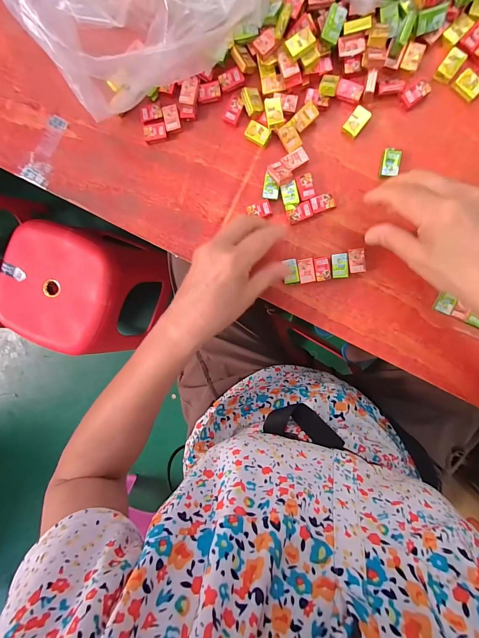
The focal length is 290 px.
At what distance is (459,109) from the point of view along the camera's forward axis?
286 mm

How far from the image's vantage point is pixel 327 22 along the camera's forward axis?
27.1cm

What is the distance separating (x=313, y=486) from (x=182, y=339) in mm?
168

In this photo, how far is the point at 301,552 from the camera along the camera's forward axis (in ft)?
0.658

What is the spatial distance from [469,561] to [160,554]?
0.692 ft

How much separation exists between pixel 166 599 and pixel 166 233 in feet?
1.041

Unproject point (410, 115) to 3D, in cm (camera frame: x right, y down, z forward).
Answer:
(17.6, -21.0, 29.5)

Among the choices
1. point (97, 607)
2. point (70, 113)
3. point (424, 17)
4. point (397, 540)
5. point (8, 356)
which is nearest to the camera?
point (97, 607)

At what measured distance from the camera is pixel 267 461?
25.7cm

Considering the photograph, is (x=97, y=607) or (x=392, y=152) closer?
(x=97, y=607)

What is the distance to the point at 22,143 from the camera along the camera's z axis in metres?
0.344

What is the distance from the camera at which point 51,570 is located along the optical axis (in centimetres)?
19.2

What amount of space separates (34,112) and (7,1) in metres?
0.137

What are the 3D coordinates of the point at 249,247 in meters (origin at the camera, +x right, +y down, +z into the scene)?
(0.008, -0.061, 0.244)

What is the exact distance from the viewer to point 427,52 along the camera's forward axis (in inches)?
11.28

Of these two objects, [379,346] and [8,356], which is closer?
[379,346]

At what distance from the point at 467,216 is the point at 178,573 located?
31.0 centimetres

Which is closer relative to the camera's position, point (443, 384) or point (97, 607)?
point (97, 607)

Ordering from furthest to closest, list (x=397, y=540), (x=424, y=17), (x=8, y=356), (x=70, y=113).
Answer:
(x=8, y=356) > (x=70, y=113) > (x=424, y=17) > (x=397, y=540)

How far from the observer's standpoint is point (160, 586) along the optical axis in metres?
0.177

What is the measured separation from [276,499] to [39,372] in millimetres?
1204

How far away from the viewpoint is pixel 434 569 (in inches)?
7.79

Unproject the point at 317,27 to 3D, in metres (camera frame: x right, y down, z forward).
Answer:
(0.076, -0.284, 0.279)
